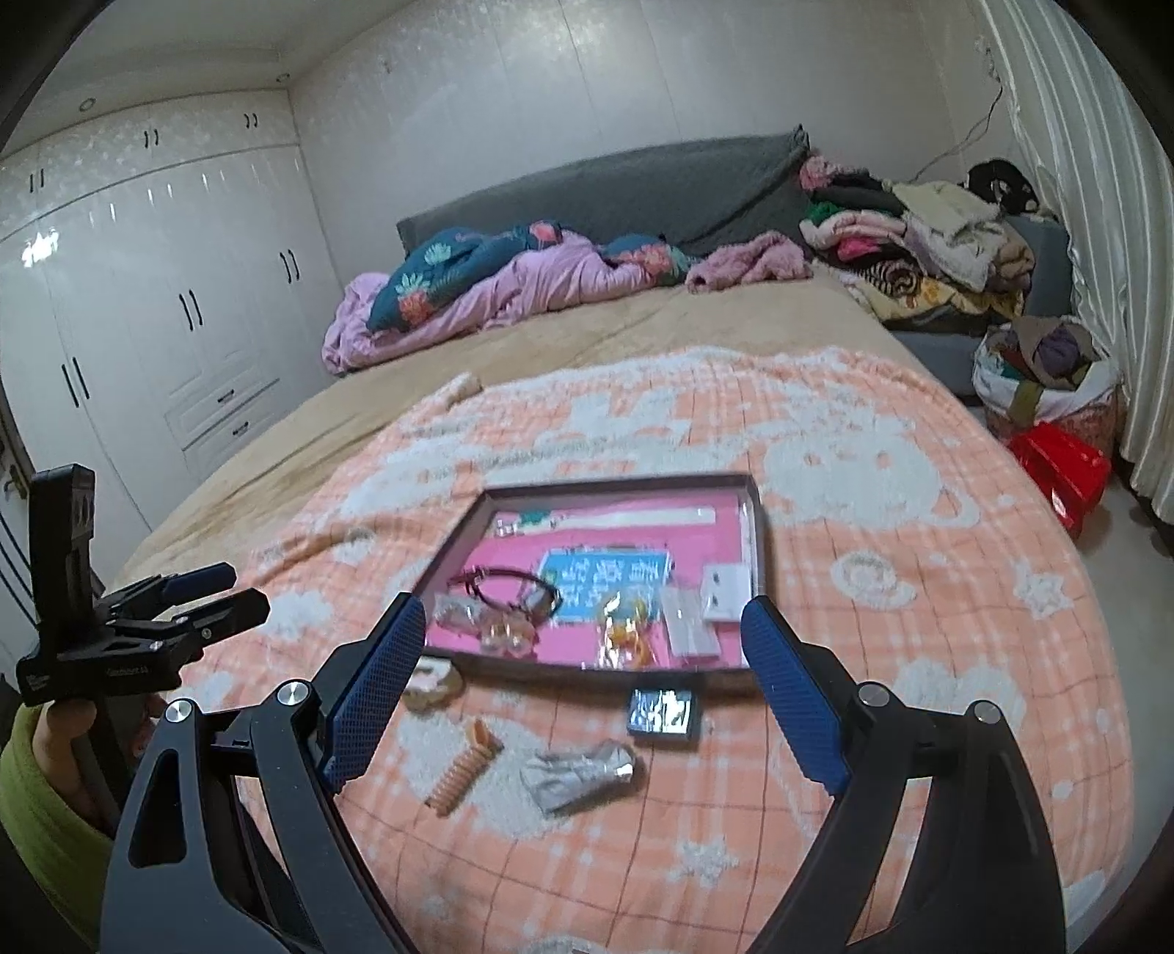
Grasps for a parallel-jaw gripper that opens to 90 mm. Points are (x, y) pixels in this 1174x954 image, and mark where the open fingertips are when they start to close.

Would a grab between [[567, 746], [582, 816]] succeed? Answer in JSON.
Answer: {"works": true}

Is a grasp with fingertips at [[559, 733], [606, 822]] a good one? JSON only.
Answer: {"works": true}

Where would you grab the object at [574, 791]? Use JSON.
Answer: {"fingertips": [[572, 748], [591, 812]]}

